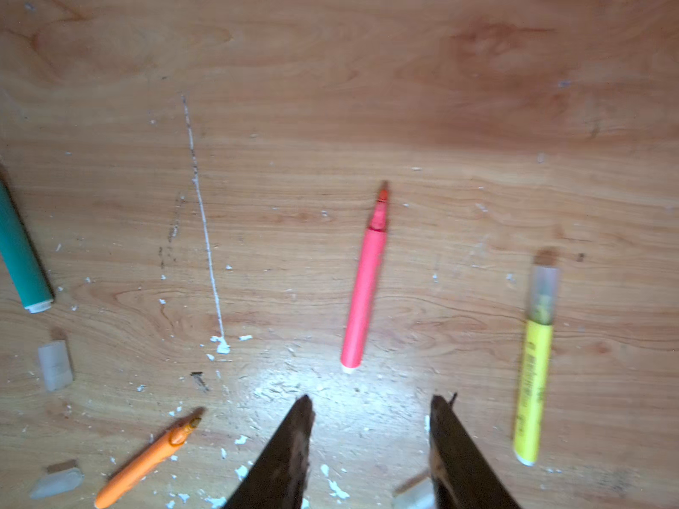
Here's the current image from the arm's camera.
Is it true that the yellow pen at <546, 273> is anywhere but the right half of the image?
No.
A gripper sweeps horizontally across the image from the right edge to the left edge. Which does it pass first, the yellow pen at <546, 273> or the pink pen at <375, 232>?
The yellow pen.
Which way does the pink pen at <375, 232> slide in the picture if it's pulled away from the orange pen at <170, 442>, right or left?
Right.
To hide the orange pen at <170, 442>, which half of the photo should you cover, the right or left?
Left.
